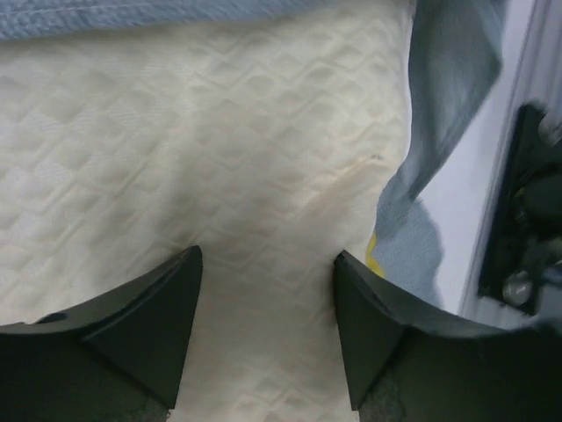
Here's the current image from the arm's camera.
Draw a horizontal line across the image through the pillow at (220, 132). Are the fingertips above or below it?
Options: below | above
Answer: below
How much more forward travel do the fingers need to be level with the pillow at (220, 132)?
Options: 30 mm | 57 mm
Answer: 30 mm
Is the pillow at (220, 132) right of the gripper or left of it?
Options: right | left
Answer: left
